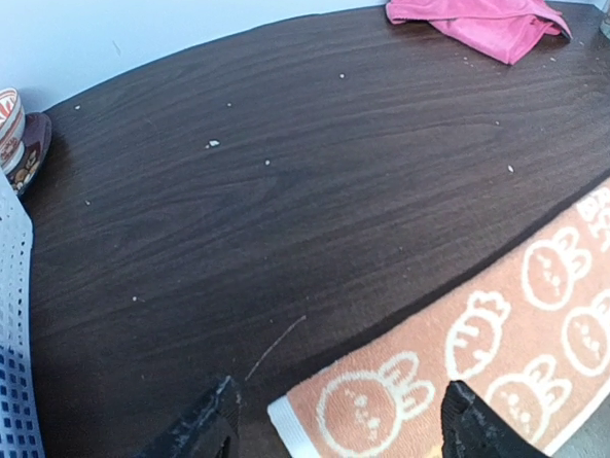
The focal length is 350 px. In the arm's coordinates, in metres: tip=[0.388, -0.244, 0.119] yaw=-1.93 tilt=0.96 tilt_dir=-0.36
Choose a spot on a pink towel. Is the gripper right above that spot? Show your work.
Pink towel: at (493, 9)
Going straight down, the gripper lands at: (339, 404)
Gap right in the picture ~ 0.187 m
Gap up in the picture ~ 0.394 m
Picture right, in the arm's axes = (cos(yaw), sin(yaw)) = (cos(-1.93), sin(-1.93)) = (-0.352, -0.936)
Picture up, in the arm's axes = (-sin(yaw), cos(yaw)) = (0.936, -0.352)
Move = gap right * picture right + gap up * picture up = 0.187 * (-0.352, -0.936) + 0.394 * (0.936, -0.352) = (0.303, -0.314) m
Goal = tip + move = (0.388, -0.244) + (0.303, -0.314) = (0.691, -0.558) m
Length of the move = sqrt(0.303**2 + (-0.314)**2) = 0.436 m
Lined up (within 0.02 m)? 0.436 >= 0.02, so no
